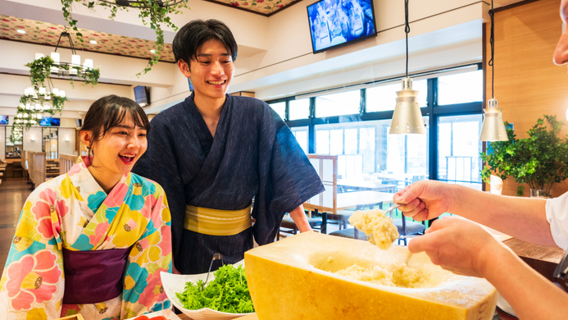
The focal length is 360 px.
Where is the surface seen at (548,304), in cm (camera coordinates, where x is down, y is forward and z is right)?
(18, 41, 32)

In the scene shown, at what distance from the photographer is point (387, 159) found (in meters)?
6.25

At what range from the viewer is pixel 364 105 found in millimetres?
6486

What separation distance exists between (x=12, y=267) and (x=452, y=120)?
17.0ft

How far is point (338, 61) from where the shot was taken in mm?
4960

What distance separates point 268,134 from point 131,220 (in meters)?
0.65

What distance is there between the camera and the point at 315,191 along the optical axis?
1581mm

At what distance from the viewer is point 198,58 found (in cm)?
148

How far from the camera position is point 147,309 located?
142cm

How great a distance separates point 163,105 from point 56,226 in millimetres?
9311

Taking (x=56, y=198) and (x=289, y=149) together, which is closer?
(x=56, y=198)

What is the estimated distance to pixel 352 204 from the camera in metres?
4.77

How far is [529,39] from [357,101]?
12.1ft

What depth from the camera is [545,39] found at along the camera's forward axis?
9.61ft

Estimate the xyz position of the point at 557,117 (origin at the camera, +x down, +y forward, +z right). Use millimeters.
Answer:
(-367, 2919, 2385)

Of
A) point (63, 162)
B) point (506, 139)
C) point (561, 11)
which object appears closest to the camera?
point (561, 11)

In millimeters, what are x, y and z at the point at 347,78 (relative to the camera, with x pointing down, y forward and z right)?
(-1457, 6245, 1136)

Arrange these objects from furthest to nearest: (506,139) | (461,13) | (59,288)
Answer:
(461,13), (506,139), (59,288)

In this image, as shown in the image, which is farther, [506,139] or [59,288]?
[506,139]

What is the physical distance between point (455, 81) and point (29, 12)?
17.8 ft

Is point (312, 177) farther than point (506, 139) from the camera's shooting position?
No

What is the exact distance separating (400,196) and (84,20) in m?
4.92

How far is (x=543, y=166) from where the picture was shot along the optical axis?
2.73 m
